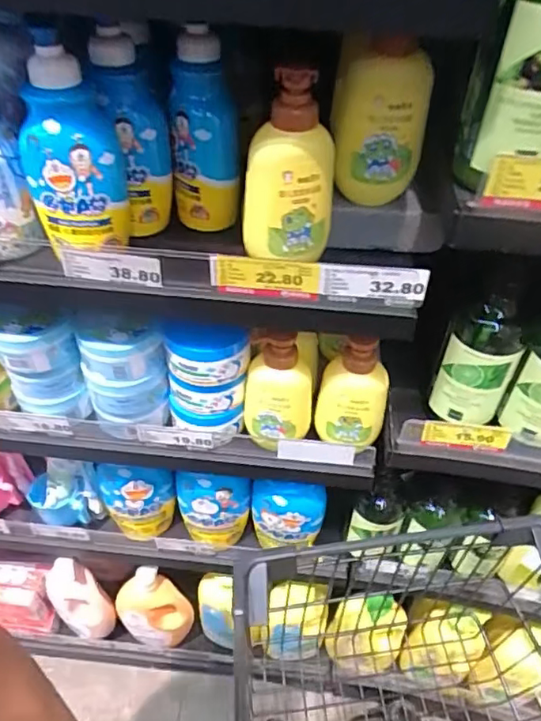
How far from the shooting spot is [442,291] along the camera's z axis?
1.991 feet

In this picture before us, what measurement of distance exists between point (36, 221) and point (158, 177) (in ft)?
0.382

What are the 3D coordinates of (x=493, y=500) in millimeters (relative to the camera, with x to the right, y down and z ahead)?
(291, 182, 742)

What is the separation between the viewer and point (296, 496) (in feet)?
2.455

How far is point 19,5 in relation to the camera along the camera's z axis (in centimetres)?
36.8

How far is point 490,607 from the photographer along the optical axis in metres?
0.827

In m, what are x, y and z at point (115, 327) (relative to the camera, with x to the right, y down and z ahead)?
(-0.163, -0.034, 0.597)

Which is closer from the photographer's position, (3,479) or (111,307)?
(111,307)

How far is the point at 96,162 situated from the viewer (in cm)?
45.1

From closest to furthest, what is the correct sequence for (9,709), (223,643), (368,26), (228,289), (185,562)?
(9,709)
(368,26)
(228,289)
(185,562)
(223,643)

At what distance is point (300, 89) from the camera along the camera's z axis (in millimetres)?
431

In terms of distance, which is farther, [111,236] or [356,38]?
[111,236]

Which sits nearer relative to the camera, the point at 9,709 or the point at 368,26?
the point at 9,709

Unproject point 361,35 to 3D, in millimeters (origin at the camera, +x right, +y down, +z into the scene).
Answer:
(64, -230, 402)

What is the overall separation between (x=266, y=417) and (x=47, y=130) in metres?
0.357

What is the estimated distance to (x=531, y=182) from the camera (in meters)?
0.423

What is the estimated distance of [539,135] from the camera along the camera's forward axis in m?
0.407

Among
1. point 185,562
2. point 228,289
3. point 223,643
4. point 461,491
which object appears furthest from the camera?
point 223,643

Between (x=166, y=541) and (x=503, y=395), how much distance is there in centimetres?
53.9

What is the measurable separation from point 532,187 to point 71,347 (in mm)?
476

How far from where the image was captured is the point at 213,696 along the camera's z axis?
1144 millimetres

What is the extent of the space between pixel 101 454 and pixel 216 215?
33.2 centimetres

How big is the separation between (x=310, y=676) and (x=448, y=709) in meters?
0.272
